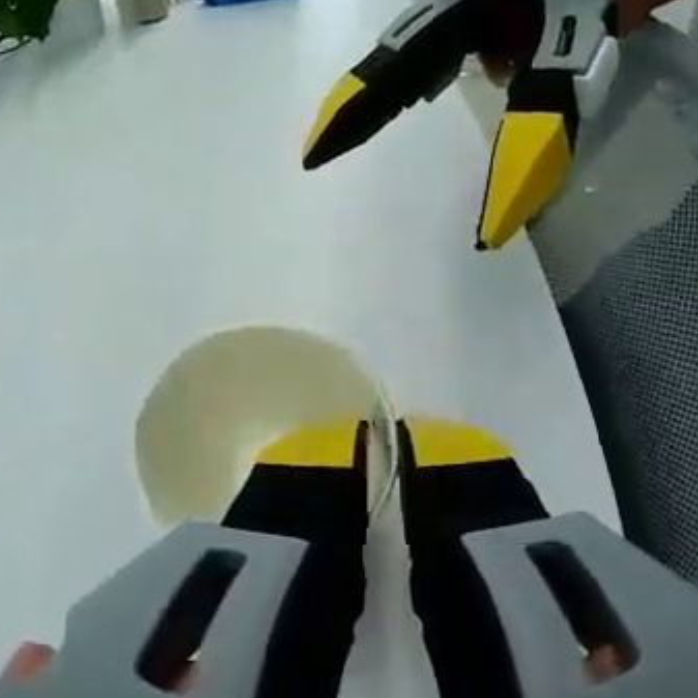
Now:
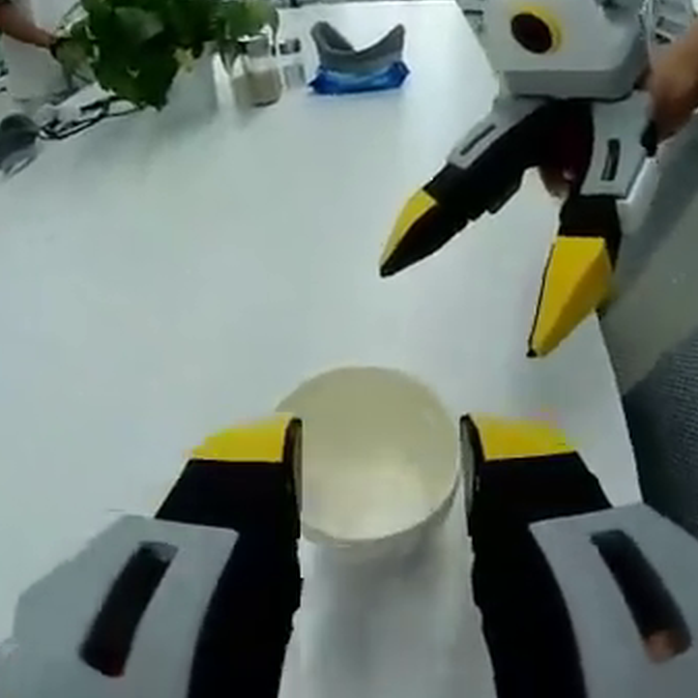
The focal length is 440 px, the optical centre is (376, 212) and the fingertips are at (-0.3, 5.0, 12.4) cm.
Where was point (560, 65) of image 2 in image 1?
out of view
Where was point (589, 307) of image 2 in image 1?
[543, 191]
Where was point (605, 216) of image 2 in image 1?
[561, 93]
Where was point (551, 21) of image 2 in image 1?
out of view
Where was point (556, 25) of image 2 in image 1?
out of view
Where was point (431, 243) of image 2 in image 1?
[361, 132]
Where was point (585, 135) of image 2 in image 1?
[534, 16]
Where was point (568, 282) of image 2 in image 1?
[523, 160]
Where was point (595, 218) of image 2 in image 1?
[550, 94]
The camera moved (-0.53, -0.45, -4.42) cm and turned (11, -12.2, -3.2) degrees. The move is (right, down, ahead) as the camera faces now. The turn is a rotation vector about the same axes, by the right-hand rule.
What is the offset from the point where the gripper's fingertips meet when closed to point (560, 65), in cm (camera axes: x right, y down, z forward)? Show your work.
Match in image 1: out of view, so can't triangulate
Depth by eye ~ 19.5 cm
Right of the camera ~ 9.1 cm
Down from the camera ~ -7.3 cm
Offset = (right, down, depth) - fingertips = (9.1, -7.3, 19.5) - (-0.3, 5.0, 12.4) = (9.4, -12.3, 7.1) cm
Between the fingers? no
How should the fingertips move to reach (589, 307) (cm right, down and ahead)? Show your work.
Match in image 1: (543, 191)
Lens distortion: too large to triangulate
Depth by eye ~ 15.7 cm
Right of the camera ~ 8.4 cm
Down from the camera ~ 3.8 cm
Offset = (right, down, depth) - fingertips = (8.4, 3.8, 15.7) - (-0.3, 5.0, 12.4) = (8.7, -1.2, 3.3) cm
Between the fingers? no
